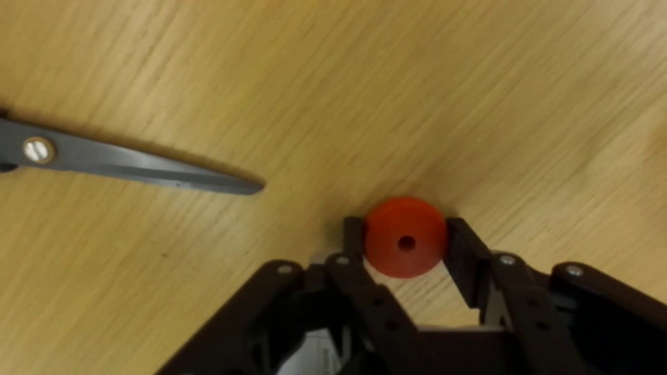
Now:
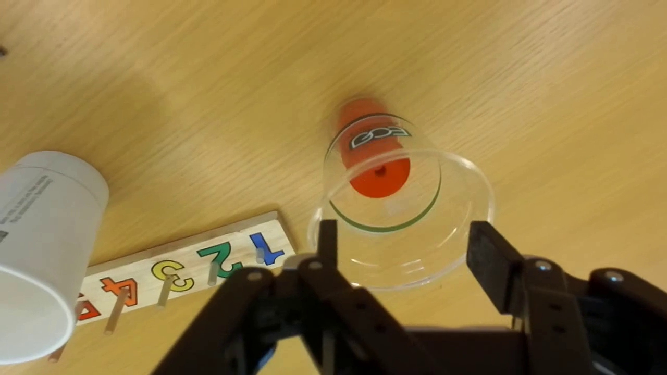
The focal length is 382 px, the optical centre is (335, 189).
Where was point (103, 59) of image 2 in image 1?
[384, 163]
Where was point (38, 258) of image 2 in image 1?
out of view
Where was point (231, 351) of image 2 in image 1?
on the gripper
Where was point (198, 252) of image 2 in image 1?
out of view
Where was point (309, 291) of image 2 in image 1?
on the gripper
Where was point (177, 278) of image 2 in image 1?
out of view
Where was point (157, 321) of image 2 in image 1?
out of view
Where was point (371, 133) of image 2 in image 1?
moved
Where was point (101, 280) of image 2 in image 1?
out of view
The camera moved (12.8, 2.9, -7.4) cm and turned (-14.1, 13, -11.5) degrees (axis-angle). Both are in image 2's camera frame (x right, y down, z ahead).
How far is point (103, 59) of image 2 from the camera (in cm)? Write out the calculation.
Same point in image 1: (384, 163)
Lens distortion: small
Corrected for the turn = (384, 163) rotated by (14.1, -13, 11.5) degrees = (312, 68)
Parallax in x = 312 - 103 = 209 px
Pixels from centre = 312 - 335 = -23 px
Depth = (focal length * move right - pixels from centre * move ahead) / parallax = (382 * 12.8 - (-23) * (-7.4)) / 209 = (4889.6 - 170.2) / 209 = 4719.4 / 209 = 22.6 cm
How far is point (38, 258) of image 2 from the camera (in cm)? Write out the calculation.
Same point in image 1: out of view, so can't triangulate
Depth by eye ≈ 18.6 cm
